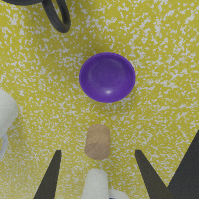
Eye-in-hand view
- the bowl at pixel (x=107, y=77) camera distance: 27.6 cm.
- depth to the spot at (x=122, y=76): 27.2 cm.
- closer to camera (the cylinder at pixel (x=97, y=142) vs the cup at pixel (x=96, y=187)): The cylinder.
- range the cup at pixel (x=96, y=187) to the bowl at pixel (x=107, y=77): 23.8 cm.
